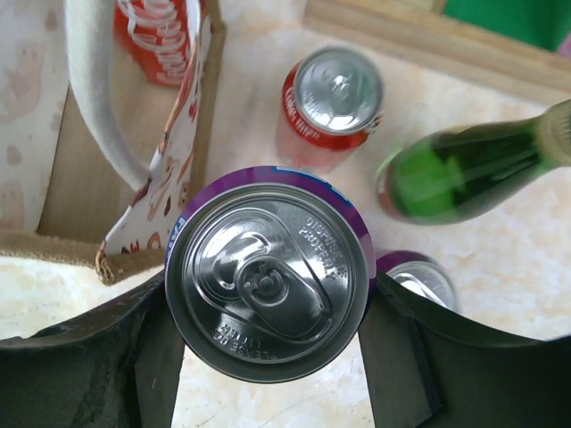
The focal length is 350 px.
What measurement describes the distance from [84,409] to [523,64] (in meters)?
0.361

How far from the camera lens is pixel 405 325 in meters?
0.086

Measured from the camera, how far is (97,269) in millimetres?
151

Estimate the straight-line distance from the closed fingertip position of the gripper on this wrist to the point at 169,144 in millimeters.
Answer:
84

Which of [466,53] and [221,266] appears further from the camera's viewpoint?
[466,53]

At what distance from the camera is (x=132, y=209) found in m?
0.161

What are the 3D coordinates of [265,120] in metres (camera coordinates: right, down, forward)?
(-0.018, -0.087, 0.316)

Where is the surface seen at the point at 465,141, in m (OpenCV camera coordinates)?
(0.104, -0.044, 0.200)

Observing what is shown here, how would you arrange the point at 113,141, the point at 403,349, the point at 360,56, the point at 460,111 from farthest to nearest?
the point at 460,111 > the point at 360,56 > the point at 113,141 > the point at 403,349

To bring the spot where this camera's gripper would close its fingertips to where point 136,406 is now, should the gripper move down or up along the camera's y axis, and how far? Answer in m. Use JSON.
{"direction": "down", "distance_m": 0.025}

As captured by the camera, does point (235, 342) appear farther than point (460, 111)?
No

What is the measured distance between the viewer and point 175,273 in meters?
0.096

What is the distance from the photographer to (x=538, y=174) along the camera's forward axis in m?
0.169

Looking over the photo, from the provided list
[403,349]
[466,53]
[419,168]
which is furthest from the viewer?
[466,53]

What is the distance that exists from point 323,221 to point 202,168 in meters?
0.234

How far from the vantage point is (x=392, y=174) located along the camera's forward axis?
0.907 feet

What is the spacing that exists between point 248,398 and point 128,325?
0.837 feet

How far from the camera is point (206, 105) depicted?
30.9cm

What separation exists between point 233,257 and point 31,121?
26.3 cm

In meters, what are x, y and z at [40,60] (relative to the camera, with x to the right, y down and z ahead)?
(-0.187, -0.120, 0.263)

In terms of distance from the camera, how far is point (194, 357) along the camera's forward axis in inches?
11.69

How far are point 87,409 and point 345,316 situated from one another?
0.062 metres

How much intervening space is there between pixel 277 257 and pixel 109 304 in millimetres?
47

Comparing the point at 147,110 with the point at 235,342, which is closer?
the point at 235,342

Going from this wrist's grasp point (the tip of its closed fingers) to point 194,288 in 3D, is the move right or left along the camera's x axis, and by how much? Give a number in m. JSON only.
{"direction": "left", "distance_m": 0.021}

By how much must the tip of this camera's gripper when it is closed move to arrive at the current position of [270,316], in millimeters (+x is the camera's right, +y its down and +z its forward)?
(0, 6, -55)

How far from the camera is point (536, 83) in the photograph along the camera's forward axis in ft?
0.995
